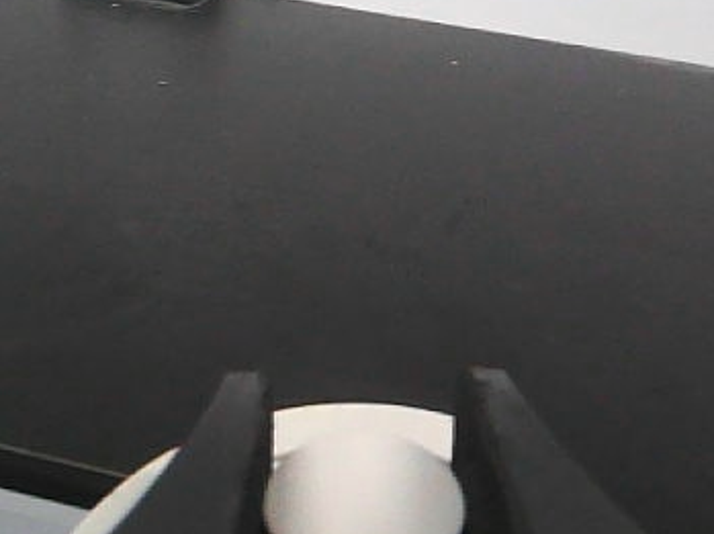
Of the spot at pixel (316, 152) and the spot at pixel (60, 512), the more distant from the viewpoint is the spot at pixel (316, 152).
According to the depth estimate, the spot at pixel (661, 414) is 0.511 meters from the camera.
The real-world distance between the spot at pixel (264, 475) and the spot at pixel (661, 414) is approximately 0.435 meters.
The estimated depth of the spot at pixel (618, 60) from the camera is 1.002 meters.
